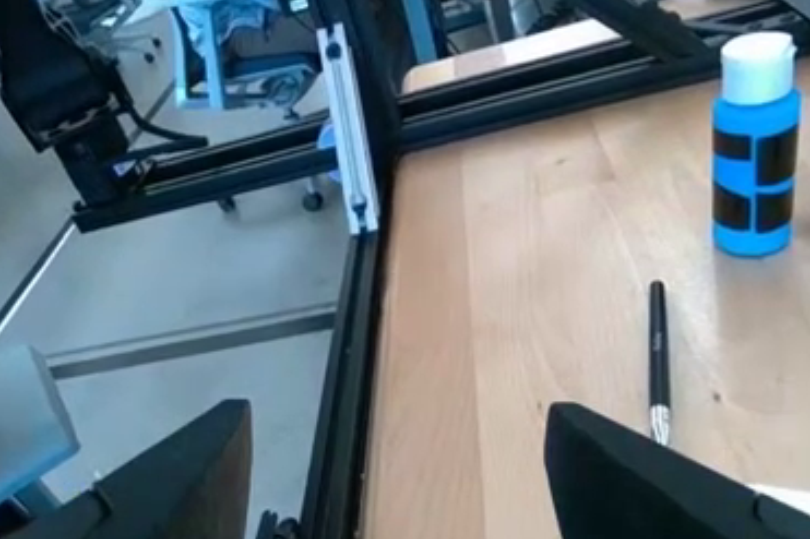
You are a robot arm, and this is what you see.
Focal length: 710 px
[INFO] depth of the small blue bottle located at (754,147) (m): 0.308
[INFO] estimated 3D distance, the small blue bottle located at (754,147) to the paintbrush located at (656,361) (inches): 4.1
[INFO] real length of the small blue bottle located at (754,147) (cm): 10.1
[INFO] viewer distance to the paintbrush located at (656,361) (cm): 30.2
